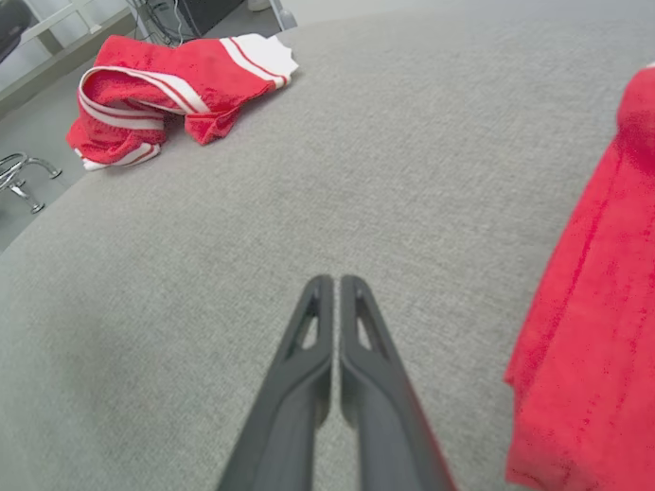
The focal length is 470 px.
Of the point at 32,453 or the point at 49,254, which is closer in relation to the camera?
the point at 32,453

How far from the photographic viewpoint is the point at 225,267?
0.27m

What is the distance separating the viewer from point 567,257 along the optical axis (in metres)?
0.12

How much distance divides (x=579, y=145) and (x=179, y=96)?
0.30m

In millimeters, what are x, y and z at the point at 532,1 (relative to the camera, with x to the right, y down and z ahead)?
(289, -345, 646)

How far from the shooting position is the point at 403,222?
0.23 metres

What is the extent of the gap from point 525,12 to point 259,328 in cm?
33.0

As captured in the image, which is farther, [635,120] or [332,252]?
[332,252]

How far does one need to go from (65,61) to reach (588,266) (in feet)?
9.75

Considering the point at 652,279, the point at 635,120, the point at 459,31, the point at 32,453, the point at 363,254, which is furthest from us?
the point at 459,31

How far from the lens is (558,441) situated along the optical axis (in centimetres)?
9.1

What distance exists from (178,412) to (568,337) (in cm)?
17.9

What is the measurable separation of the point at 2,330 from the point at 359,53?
0.37 meters

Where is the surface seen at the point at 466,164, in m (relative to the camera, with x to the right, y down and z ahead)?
(0.073, -0.043, 0.241)

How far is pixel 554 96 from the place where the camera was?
0.836ft

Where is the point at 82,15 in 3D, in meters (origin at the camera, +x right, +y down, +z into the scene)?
(-1.317, -1.240, 2.531)

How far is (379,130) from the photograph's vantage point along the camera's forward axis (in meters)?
0.30

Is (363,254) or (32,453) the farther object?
(32,453)

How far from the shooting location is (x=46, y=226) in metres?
0.43

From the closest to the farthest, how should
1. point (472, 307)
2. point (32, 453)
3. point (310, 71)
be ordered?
point (472, 307) < point (32, 453) < point (310, 71)

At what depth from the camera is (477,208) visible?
0.21m

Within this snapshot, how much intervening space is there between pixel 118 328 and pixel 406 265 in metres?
0.18

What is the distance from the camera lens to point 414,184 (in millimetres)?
246
